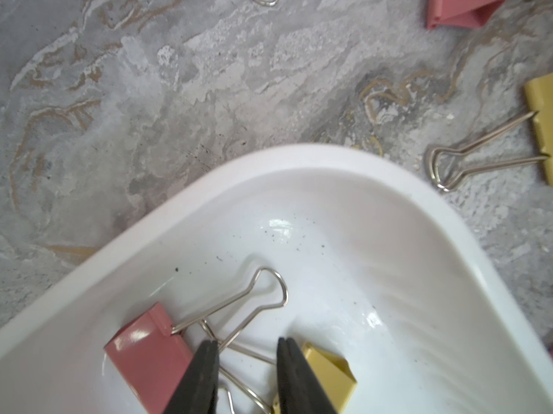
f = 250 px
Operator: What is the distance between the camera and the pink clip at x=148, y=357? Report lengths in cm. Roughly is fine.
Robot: The pink clip at x=148, y=357 sits about 11 centimeters away.
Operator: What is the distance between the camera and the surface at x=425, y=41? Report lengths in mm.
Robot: The surface at x=425, y=41 sits about 130 millimeters away.
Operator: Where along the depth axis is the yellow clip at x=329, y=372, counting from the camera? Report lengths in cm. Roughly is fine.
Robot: 12 centimeters.
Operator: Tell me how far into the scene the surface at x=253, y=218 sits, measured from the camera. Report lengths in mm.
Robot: Around 121 millimeters.
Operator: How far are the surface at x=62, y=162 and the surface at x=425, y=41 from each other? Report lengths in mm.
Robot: Roughly 183 millimeters.
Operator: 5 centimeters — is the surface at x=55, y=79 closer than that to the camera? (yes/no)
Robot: No
